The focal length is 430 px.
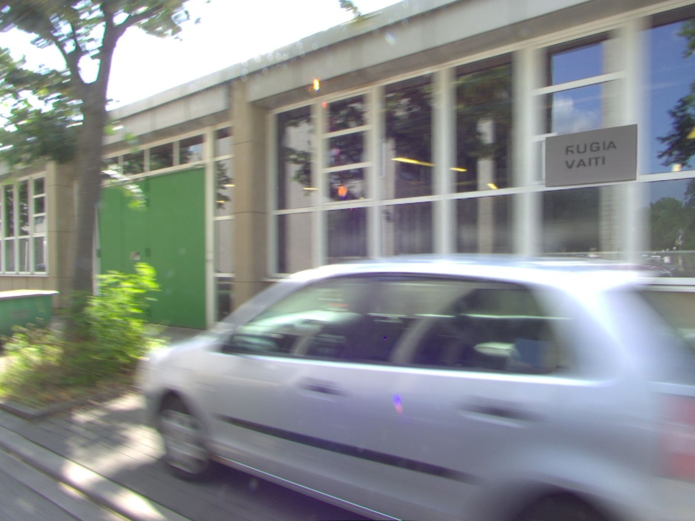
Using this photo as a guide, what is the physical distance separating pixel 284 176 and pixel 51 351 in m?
4.77

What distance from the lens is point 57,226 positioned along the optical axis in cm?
1229

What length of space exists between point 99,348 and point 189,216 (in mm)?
5198

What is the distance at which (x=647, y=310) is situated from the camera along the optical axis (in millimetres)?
1680

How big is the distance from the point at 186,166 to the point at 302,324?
25.3 ft

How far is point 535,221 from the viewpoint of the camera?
5.53 meters

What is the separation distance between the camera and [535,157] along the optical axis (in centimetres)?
557

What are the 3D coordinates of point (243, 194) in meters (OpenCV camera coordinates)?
(-1.91, -1.17, 7.99)

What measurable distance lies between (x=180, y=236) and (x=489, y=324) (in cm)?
854

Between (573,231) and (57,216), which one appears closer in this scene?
(573,231)

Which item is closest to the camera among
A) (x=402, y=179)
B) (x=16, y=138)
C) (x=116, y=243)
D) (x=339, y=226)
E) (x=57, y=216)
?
(x=16, y=138)

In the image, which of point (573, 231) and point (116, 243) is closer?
point (573, 231)

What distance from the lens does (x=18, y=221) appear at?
592 inches

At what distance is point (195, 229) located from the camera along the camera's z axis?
9552 mm

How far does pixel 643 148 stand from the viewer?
4867 millimetres

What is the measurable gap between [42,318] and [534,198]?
874cm

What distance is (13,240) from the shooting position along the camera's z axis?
51.1 ft

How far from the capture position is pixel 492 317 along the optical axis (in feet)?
8.36

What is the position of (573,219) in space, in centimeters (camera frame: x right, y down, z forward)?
(284, -50, 526)

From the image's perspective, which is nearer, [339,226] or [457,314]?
[457,314]

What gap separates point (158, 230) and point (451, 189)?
24.1 ft

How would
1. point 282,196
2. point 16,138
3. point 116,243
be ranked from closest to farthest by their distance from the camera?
1. point 16,138
2. point 282,196
3. point 116,243

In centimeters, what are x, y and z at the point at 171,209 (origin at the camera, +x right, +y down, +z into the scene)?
(-406, -112, 1007)
